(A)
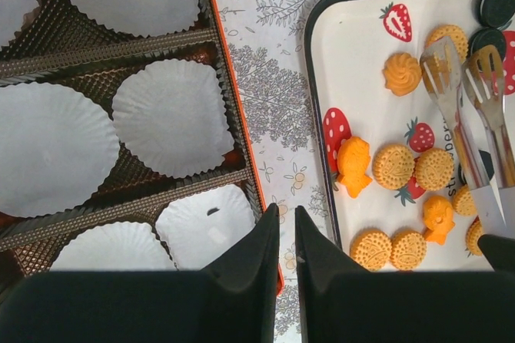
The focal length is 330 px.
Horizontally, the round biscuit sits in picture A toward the right.
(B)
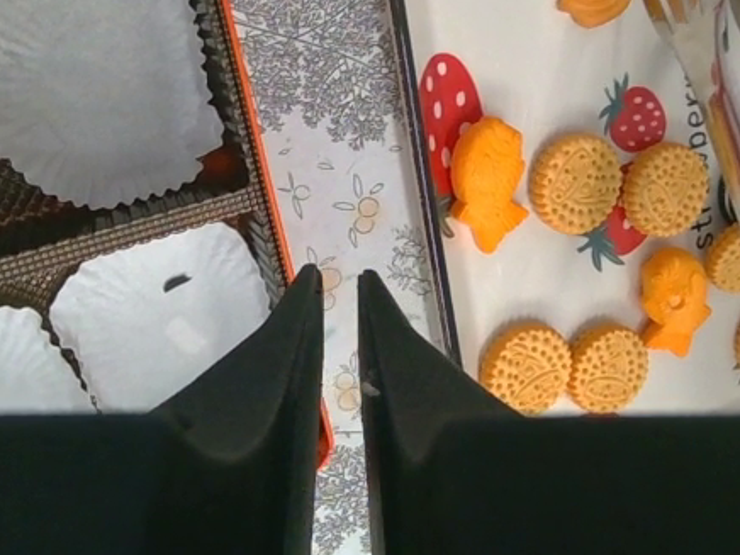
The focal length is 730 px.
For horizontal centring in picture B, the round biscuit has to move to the left.
